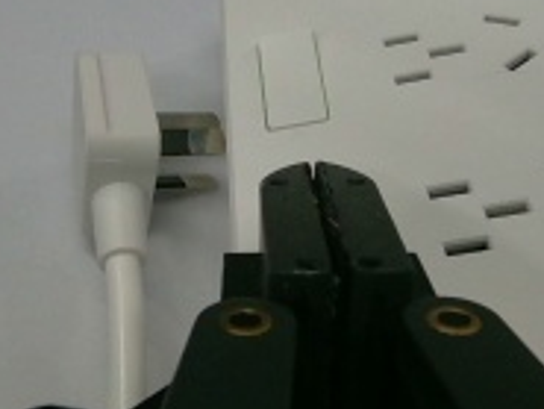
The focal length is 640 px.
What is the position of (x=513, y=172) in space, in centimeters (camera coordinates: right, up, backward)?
(4.6, 0.6, -12.2)

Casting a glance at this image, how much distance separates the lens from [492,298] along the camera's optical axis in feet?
0.356

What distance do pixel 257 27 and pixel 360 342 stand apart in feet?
0.354

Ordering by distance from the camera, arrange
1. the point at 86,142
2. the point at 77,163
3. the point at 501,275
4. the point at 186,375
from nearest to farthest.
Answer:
the point at 186,375 → the point at 501,275 → the point at 86,142 → the point at 77,163

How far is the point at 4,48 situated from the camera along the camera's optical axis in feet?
0.704

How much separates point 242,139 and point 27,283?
2.59 inches

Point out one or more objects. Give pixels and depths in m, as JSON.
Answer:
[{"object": "white power strip", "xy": [501, 189], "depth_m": 0.120}]

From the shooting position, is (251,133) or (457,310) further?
(251,133)

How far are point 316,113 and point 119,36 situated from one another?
0.097 metres

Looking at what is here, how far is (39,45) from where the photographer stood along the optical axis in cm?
21.2

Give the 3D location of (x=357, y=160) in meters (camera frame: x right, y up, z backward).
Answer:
(0.017, 0.009, -0.130)

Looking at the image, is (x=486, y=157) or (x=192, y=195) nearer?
(x=486, y=157)

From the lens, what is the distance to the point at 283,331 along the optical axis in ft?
0.206

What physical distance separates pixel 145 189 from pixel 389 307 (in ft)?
0.269

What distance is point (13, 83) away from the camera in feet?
0.665

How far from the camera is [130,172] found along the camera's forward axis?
13.7cm

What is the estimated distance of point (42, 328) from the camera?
0.488 feet

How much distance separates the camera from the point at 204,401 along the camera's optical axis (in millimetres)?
54
